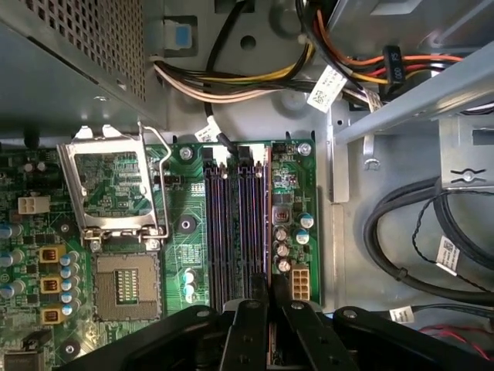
In image terms, which way, right or left, should the gripper shift to go from the open processor socket over to the ram?

right

Bucketing x into two bins where bin 0 is the left half, which does the open processor socket fall in, column 0 or column 1?

column 0

Moving at the same steady speed straight from the camera, which could the gripper reach last, the ram or the metal drive cage?

the ram

Moving rightward in the image from the ram, is the gripper heading away from or toward the metal drive cage?

toward

If a robot cleared objects in order of distance from the camera, nearest first, would the metal drive cage be cleared before the ram?

yes

If the picture were flipped upside down, would the open processor socket be below the metal drive cage?

no

